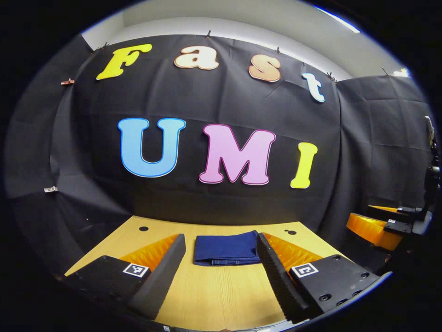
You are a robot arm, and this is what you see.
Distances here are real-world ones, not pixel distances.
Measured point to point, point (141, 173) and point (181, 201) are 26.6 cm apart.
Seen from the camera, point (310, 139) lies at a depth of 73.8 cm.
In this image, the depth of point (344, 174) is roughly 73.3 cm.
Measured from the camera, point (181, 201) is 73.3 cm away.
From the viewpoint of this photo, point (141, 173) is 65.6 cm away.
Point (127, 197) appears at a camera distance of 70.0 cm.
